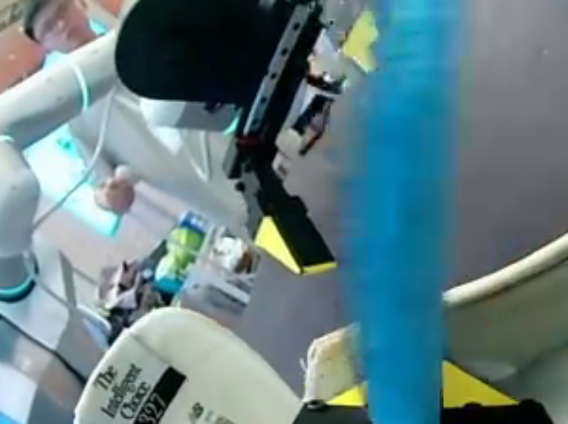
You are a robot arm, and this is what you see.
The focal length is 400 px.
Question: Is pixel column 508, row 208 in front of pixel column 170, row 168, as seen from the camera? (yes/no)
Answer: yes

Question: Is pixel column 176, row 264 in front of pixel column 263, row 80, as seen from the camera? (yes/no)
Answer: no

Question: Is pixel column 516, row 242 in front of pixel column 117, row 264, as seen from the camera? (yes/no)
Answer: yes

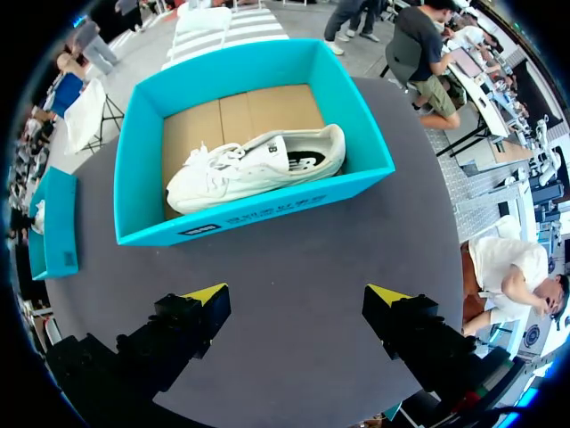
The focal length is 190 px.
Question: Is pixel column 379, row 83 in front of pixel column 350, row 98, as seen from the camera? (yes/no)
Answer: no

Question: Is pixel column 241, row 192 in front of pixel column 321, row 93, as seen from the camera? (yes/no)
Answer: yes

Question: Is pixel column 198, row 176 in front of pixel column 308, row 272, as seen from the camera? (yes/no)
Answer: yes

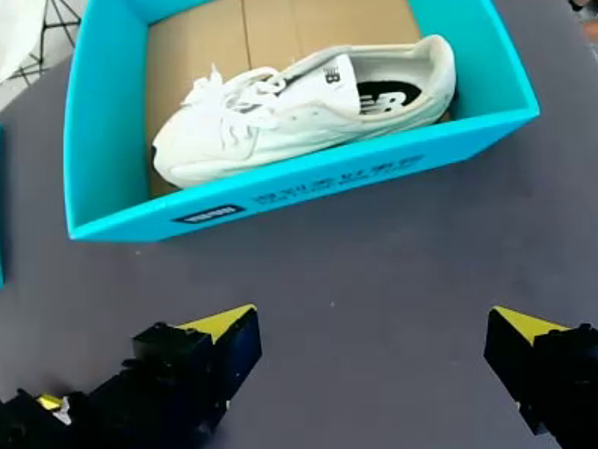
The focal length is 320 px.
Question: Is pixel column 529, row 88 in front of pixel column 574, row 136, as seen from the camera? (yes/no)
Answer: yes

